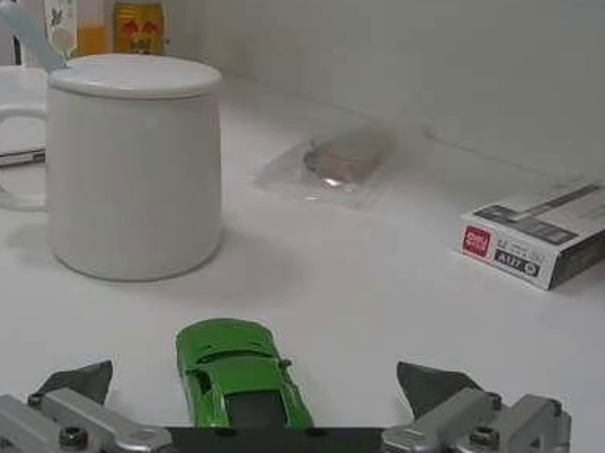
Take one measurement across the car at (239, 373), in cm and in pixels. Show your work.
Physical span: about 3.9 cm
Edges: (178, 372), (290, 374)
Span in the image = sqrt((290 - 178)^2 + (374 - 372)^2) = 112 px
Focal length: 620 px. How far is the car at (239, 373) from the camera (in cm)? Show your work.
Depth = focal length * physical span / span in the image = 620 * 3.9 / 112 = 21.6 cm
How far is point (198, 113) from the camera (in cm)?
28.5
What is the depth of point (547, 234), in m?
0.323
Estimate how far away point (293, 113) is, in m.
0.641
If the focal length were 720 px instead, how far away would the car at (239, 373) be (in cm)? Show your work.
Depth = focal length * physical span / span in the image = 720 * 3.9 / 112 = 25.1 cm
